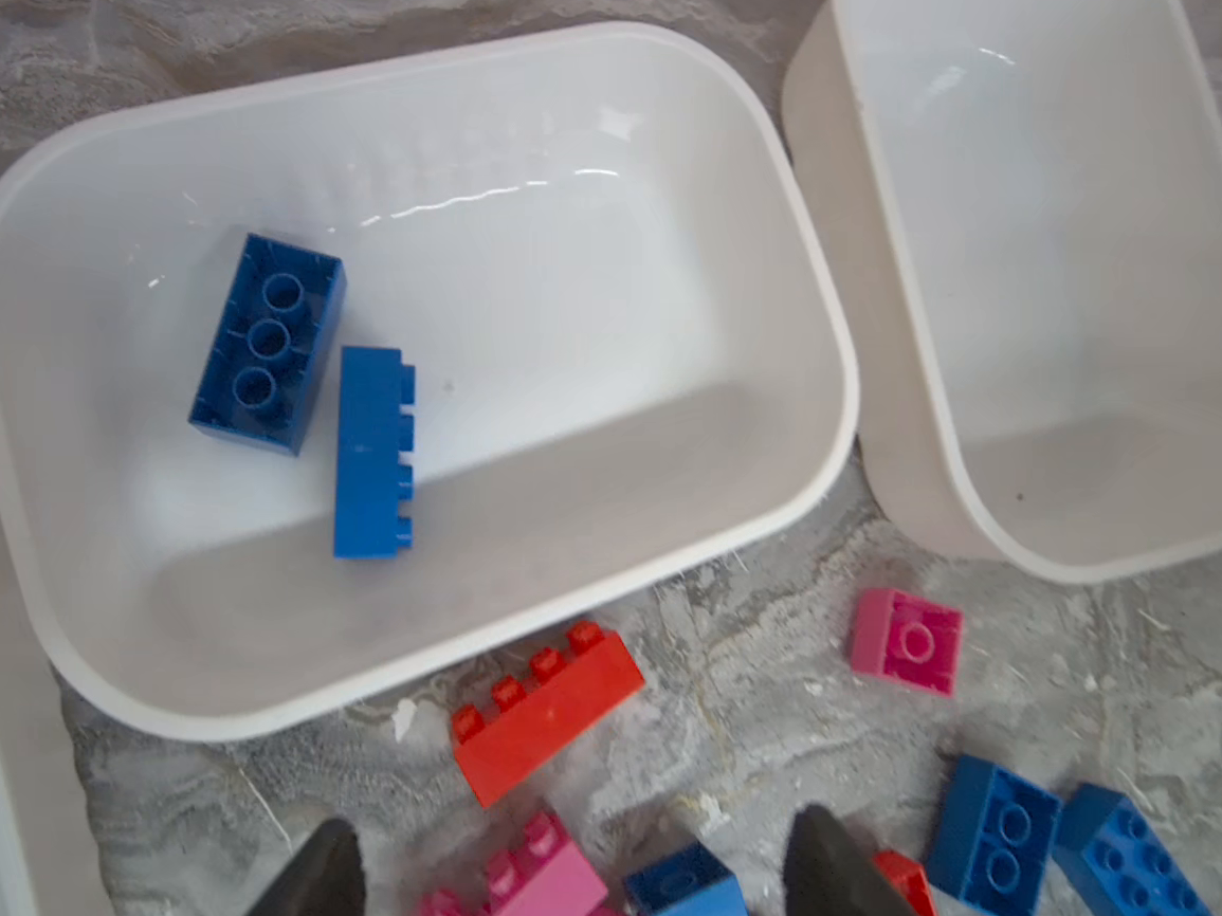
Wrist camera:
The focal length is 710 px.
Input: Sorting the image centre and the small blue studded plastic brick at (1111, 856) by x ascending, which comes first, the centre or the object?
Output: the centre
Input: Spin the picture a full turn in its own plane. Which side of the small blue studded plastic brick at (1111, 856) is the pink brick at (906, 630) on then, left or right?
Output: left
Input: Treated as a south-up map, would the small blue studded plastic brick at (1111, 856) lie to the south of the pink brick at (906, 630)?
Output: no
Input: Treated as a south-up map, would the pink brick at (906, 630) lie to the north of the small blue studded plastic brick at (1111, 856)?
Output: no
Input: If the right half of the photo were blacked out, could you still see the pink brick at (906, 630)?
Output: no
